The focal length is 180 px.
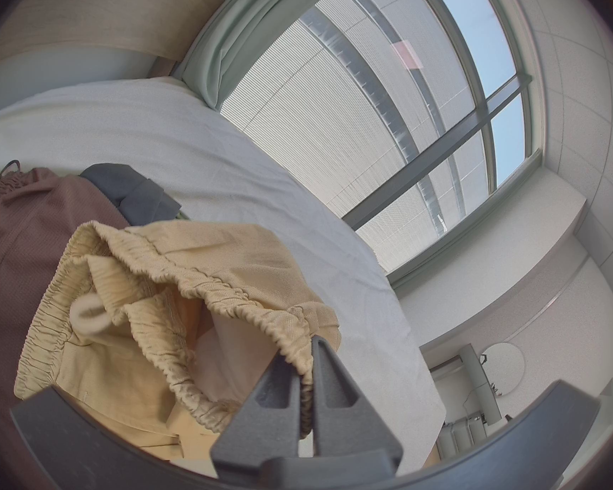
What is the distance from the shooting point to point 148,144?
0.913 ft

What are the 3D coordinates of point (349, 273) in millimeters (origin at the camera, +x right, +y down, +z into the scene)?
(179, 121, 760)

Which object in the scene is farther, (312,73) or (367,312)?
(312,73)

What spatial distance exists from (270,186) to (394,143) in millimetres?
1089

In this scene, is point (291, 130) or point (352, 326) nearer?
point (352, 326)

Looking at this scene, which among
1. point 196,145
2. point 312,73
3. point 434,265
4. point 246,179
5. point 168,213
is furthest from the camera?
point 434,265

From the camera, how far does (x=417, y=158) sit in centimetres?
129.8

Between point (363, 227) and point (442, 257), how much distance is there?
1.127 meters

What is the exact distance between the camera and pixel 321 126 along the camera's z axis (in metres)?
1.015

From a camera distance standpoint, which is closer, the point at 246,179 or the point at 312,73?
the point at 246,179

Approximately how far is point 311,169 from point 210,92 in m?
0.776

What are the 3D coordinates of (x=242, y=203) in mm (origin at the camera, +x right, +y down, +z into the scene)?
(-165, -108, 451)

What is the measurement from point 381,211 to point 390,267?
87.1 cm

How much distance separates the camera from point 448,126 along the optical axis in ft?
3.706

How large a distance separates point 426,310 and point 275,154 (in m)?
2.108

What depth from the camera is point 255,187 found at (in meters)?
0.565

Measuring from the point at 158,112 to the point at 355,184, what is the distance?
1.311m

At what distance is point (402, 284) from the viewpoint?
2022 millimetres

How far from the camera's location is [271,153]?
1.074 metres

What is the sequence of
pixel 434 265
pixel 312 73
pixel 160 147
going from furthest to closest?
pixel 434 265
pixel 312 73
pixel 160 147

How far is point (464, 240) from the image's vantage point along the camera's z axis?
170.7cm

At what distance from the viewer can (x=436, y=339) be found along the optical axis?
1.605 metres

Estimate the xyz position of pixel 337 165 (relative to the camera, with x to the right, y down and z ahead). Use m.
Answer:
(0.221, -0.564, 1.236)
